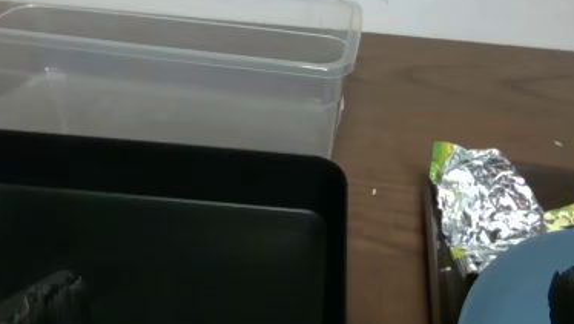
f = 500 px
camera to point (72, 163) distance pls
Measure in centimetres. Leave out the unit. 34.8
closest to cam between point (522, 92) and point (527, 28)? point (522, 92)
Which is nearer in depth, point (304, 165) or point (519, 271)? point (519, 271)
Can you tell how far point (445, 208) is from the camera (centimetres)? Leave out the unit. 32.3
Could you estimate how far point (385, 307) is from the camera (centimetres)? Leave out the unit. 28.9
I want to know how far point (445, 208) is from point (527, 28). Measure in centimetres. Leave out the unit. 36.1
